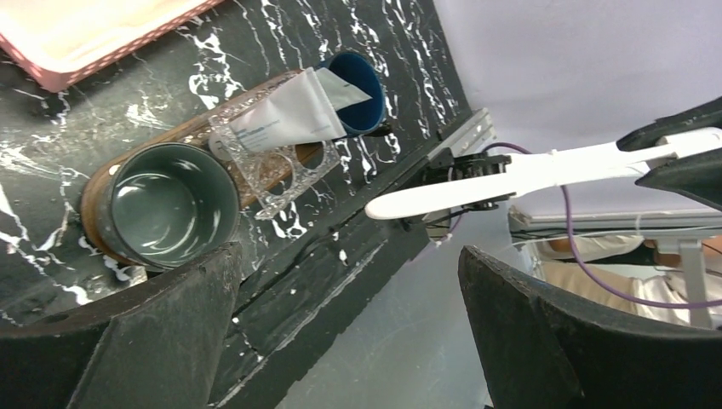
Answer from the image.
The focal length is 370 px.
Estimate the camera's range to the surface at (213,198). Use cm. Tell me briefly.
The camera sees the surface at (213,198) at a depth of 31 centimeters.

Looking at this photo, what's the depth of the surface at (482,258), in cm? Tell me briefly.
The range from the camera to the surface at (482,258) is 12 centimeters.

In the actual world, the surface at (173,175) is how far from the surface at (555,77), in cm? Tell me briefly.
The distance of the surface at (173,175) from the surface at (555,77) is about 70 centimeters.

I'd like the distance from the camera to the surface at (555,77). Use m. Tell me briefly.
Along the camera's viewing axis, the surface at (555,77) is 0.70 meters out.

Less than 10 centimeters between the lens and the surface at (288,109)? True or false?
false

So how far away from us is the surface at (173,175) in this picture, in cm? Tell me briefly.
The surface at (173,175) appears at a camera distance of 32 centimeters.

